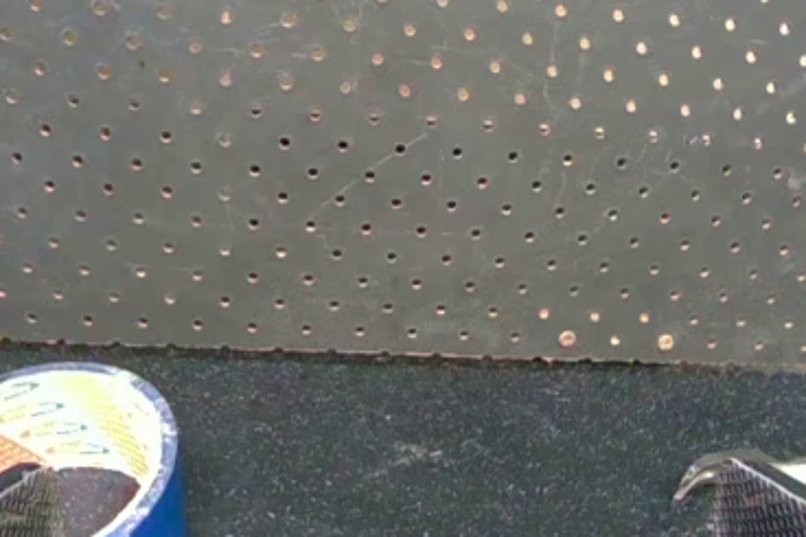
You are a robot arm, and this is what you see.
How far away along the pointing direction is the pegboard at (614, 104) from the gripper fingertips? Answer in cm. A rough figure will do. Format: JSON
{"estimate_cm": 24}

Does the direction the gripper faces take it within 4 cm of the pegboard at (614, 104)? Format: JSON
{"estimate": false}

By how much, and which way, is the tape roll at (73, 417) off to the side of the gripper? Answer in cm. A rough figure will do. Format: JSON Use signs: + is right.
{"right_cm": -12}

Question for the scene: gripper goes 6.7 cm ahead in its facing direction — is the tape roll at (73, 417) still beyond it? Format: JSON
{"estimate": true}

